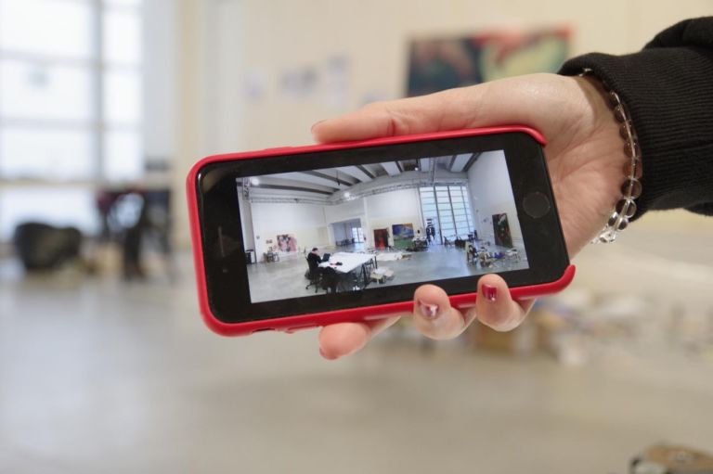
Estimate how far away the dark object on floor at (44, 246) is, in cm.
312.1
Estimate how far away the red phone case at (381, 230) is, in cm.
53.0
